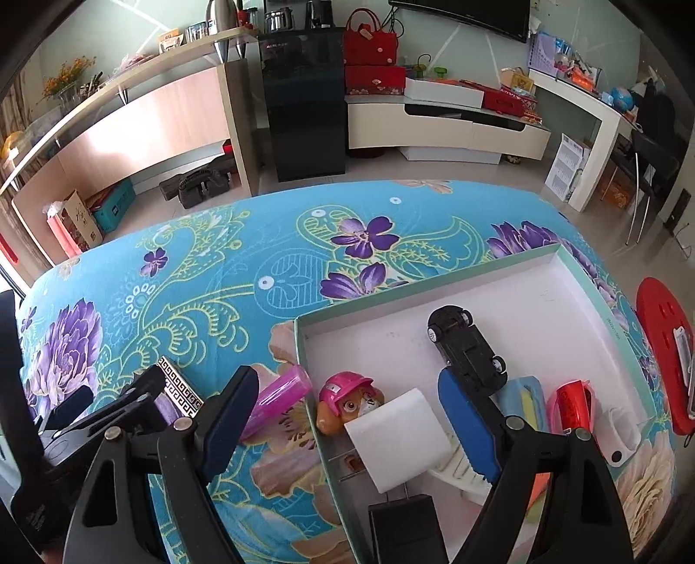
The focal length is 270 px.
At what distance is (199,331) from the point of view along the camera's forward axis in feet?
0.697

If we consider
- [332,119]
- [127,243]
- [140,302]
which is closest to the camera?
[140,302]

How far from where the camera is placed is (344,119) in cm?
95.8

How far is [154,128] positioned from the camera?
84.3cm

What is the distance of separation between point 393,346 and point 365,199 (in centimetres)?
18.6

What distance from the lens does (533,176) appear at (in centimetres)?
129.8

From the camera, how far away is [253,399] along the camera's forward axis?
10.2 cm

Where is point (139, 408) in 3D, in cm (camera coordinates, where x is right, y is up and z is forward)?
(-11.0, -5.9, 10.0)

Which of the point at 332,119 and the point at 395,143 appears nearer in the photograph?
the point at 332,119

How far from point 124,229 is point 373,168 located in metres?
1.379

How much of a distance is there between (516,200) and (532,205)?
0.032 metres

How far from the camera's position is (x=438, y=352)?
7.68 inches

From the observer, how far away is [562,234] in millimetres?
282

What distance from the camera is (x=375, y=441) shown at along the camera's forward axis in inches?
4.47

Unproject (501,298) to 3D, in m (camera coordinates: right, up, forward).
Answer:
(0.145, 0.000, 0.220)

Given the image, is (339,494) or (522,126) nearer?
(339,494)

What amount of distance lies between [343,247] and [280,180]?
3.480 ft

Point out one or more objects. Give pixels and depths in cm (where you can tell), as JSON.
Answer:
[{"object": "black toy car", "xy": [467, 347], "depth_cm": 17.0}, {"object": "white plug", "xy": [397, 438], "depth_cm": 11.3}, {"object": "red stool", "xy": [660, 347]}, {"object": "black block", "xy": [406, 529]}, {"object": "pink helmet", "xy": [347, 401], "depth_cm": 14.8}, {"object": "pink tube", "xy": [277, 399], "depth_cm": 15.2}]
